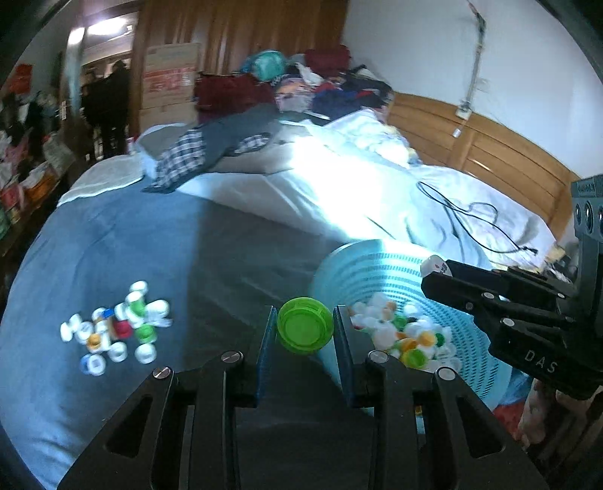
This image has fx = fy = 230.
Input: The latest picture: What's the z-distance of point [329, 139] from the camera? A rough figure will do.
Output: 113 cm
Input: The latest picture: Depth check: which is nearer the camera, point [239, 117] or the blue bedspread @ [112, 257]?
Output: The blue bedspread @ [112, 257]
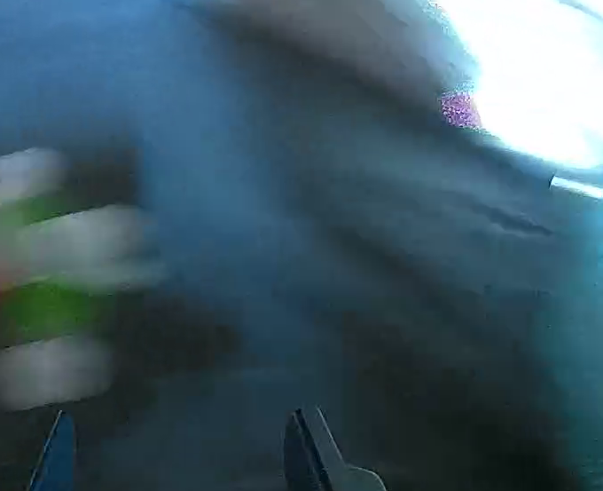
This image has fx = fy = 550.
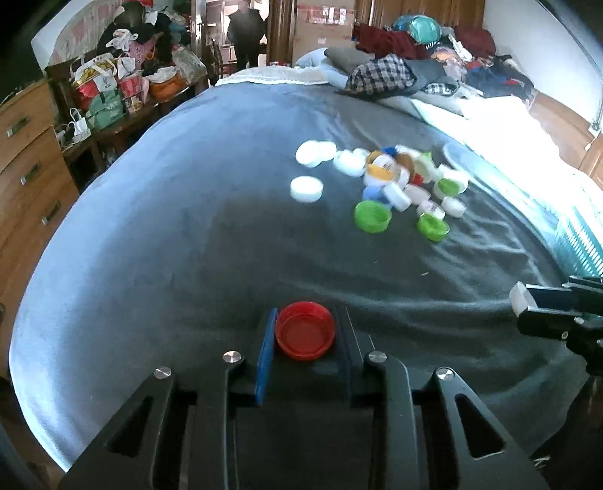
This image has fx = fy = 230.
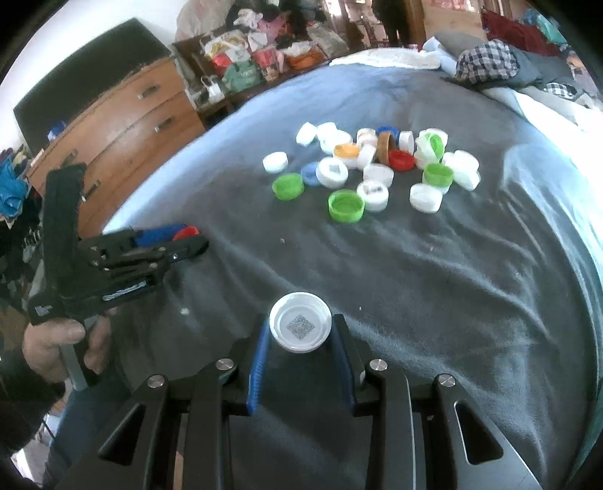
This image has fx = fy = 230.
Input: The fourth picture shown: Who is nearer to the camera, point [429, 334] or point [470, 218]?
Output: Point [429, 334]
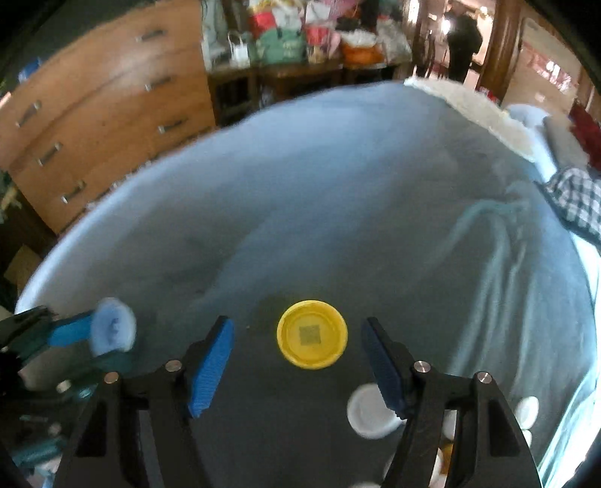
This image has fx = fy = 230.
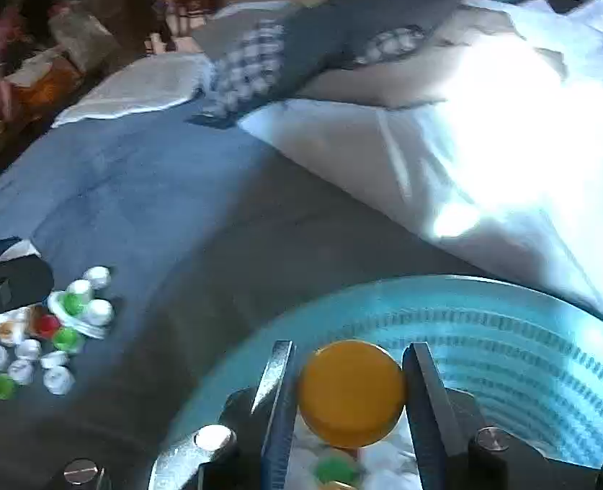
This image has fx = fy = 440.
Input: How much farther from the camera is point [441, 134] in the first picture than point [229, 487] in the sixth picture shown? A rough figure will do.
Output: 103 cm
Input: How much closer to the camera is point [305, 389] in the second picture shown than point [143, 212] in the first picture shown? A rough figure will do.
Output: 30 cm
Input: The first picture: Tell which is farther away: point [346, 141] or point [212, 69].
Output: Point [212, 69]
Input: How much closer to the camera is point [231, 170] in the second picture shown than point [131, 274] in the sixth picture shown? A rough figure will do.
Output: 18 cm
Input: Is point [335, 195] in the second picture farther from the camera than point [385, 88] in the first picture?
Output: No
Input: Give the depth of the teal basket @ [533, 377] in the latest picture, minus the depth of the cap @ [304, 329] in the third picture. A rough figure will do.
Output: 21 cm
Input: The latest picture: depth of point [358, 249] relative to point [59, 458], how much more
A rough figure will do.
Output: 21 cm
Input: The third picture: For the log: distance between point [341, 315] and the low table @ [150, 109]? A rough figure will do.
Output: 138 cm
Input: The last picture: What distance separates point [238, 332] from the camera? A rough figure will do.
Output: 47 cm
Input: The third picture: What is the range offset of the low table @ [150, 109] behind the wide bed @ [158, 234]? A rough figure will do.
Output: 69 cm
